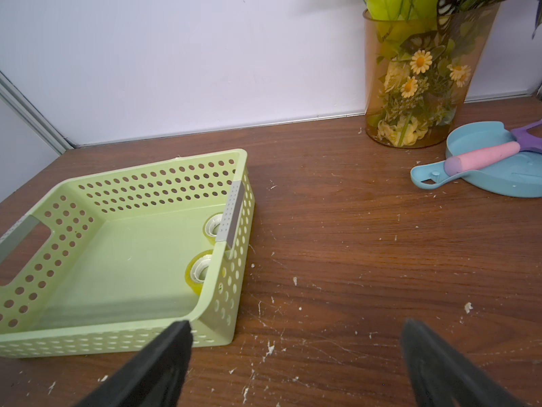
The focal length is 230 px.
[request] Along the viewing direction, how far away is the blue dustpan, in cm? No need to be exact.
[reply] 29 centimeters
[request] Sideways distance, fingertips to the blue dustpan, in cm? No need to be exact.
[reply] right: 30 centimeters
